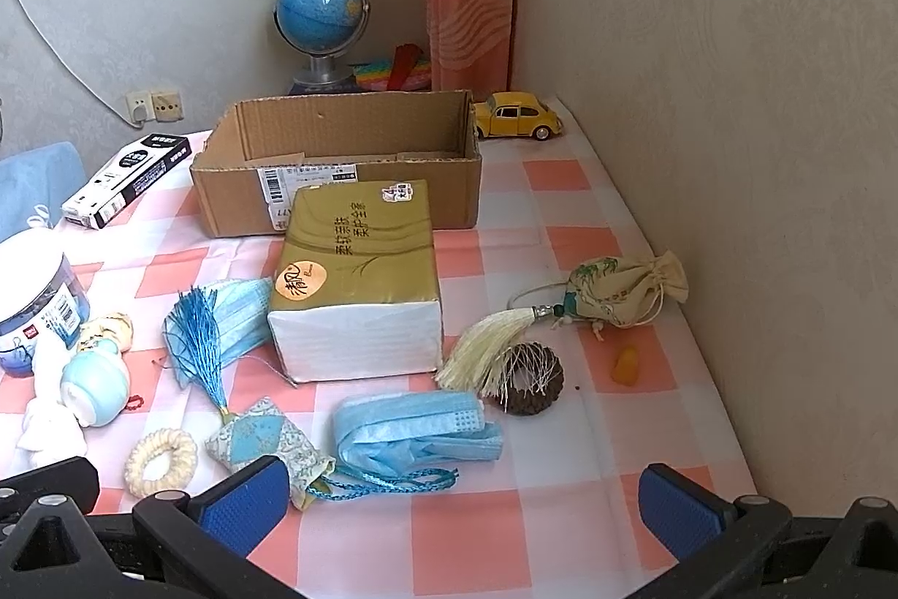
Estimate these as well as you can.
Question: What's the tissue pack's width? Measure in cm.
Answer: 9.3

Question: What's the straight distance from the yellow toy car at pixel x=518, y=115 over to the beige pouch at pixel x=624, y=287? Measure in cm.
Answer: 27.2

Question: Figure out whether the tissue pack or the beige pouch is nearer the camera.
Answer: tissue pack

